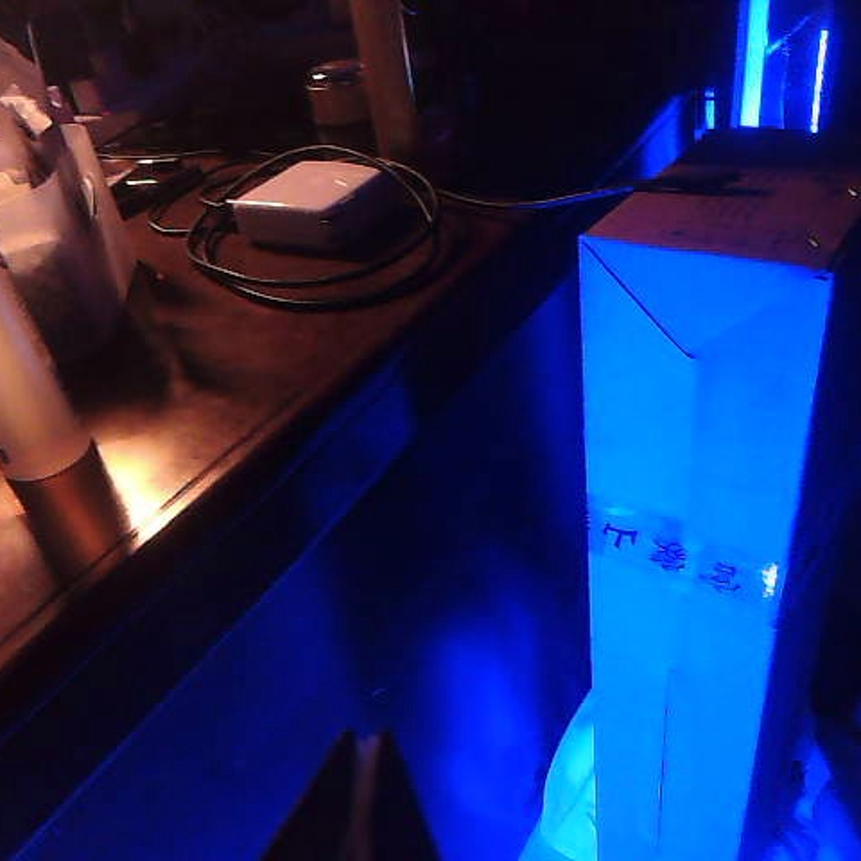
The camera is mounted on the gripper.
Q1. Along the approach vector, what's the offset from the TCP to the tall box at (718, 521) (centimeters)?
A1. 28.3

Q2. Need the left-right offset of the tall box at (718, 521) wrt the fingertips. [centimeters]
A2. right by 14.9

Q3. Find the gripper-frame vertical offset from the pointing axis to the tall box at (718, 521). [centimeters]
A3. down by 18.6

